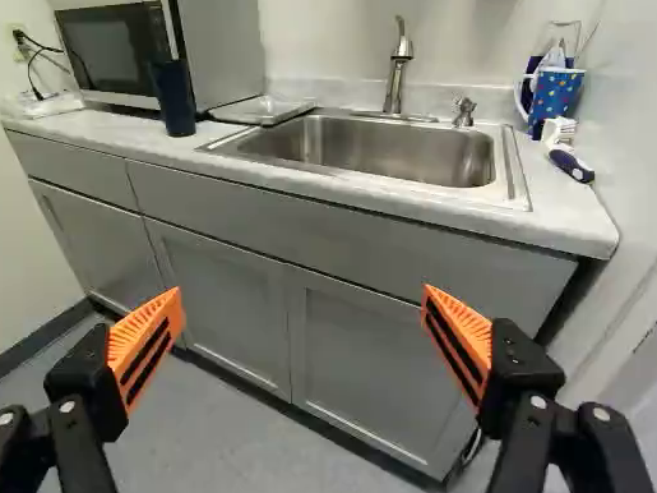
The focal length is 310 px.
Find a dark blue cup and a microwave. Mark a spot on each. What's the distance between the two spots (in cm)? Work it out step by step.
Dark blue cup: pixel (172, 98), depth ≈ 71.8 cm
Microwave: pixel (162, 44), depth ≈ 76.7 cm
Offset in the image plane ≈ 16.9 cm
Depth offset = 76.7 − 71.8 = 4.9 cm
Distance = √(offset in the image plane² + depth offset²) = √(16.9² + 4.9²) = 17.6 cm
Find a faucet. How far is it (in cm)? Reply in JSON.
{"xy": [396, 67], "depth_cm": 82.8}
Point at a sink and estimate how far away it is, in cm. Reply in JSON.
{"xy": [391, 151], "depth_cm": 89.2}
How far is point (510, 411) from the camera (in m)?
0.105
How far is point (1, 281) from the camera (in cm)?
108.9
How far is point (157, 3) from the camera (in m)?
0.716
